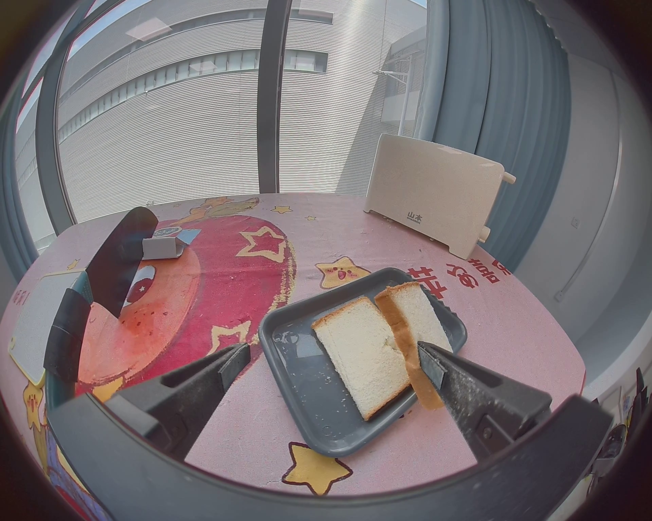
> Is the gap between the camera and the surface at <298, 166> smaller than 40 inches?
Yes
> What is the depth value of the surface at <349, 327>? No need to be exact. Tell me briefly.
Roughly 5 inches.
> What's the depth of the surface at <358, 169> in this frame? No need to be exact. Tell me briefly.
About 29 inches.
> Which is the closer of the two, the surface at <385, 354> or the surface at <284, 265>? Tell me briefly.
That would be the surface at <385, 354>.
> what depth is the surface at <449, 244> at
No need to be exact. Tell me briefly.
Maybe 10 inches.
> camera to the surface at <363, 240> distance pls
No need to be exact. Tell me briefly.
It's 10 inches away.
